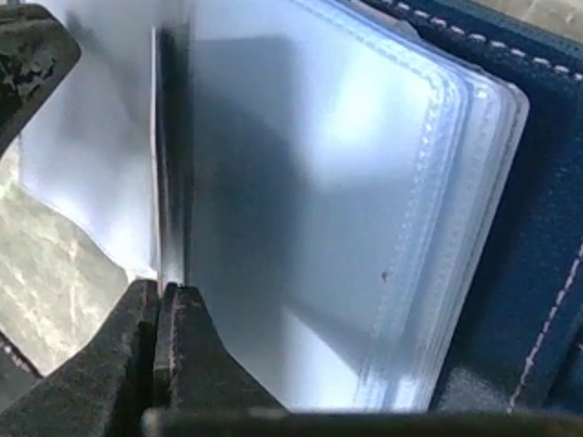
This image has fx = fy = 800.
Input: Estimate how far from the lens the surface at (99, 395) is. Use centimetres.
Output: 8.7
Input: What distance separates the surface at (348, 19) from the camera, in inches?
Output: 4.7
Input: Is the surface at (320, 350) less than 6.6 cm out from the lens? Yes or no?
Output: No.
